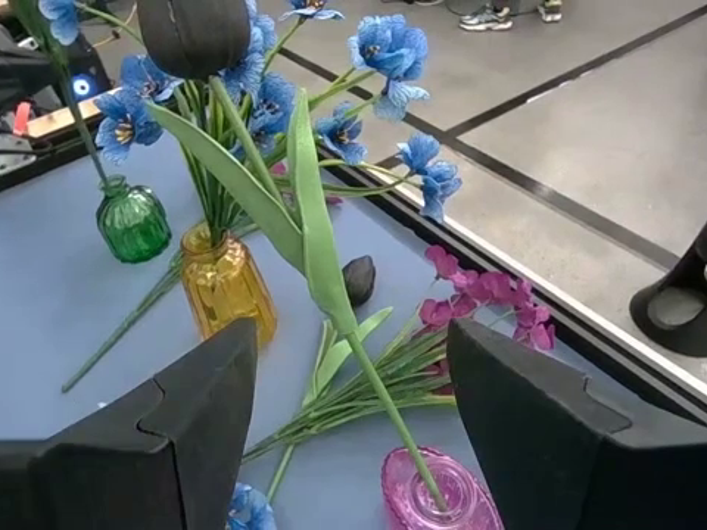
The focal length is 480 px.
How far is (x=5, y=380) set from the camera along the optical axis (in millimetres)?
385

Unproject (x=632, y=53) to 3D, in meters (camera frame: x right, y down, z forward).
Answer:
(1.411, -1.073, 2.494)

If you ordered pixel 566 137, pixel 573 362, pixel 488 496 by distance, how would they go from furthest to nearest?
pixel 566 137 → pixel 573 362 → pixel 488 496

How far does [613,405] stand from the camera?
70 millimetres

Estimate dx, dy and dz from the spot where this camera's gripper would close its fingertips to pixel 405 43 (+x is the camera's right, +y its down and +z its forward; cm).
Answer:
(2.2, -12.3, 11.9)

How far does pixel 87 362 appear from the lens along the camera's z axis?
392 millimetres

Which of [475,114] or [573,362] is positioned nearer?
[573,362]

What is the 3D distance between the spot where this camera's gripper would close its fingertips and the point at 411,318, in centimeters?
28.8

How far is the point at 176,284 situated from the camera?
45.1 cm

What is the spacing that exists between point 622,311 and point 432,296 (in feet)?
4.004

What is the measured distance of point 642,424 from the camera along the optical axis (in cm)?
6.5

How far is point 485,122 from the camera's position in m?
2.157

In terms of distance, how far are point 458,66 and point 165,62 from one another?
266.5 centimetres

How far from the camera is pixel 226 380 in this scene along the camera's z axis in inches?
2.98

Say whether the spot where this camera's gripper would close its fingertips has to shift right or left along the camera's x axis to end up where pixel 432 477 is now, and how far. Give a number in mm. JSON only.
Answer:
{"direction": "right", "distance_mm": 36}

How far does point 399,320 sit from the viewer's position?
40.5 cm

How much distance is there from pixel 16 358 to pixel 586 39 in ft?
10.014

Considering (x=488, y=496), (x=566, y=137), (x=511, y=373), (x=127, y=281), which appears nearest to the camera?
(x=511, y=373)

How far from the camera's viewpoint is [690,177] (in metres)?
1.797

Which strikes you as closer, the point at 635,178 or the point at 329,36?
the point at 635,178

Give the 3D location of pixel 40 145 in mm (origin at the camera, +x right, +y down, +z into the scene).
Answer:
(-435, -167, 626)

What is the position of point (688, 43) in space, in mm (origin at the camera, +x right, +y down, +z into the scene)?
(1694, -1125, 2512)

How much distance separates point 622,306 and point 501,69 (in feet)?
5.111

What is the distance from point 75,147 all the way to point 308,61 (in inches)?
94.32

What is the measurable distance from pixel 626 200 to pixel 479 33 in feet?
5.324

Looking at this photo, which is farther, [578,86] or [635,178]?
[578,86]

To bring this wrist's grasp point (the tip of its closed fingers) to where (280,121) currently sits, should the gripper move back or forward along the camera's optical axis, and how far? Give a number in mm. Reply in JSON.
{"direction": "forward", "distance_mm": 121}
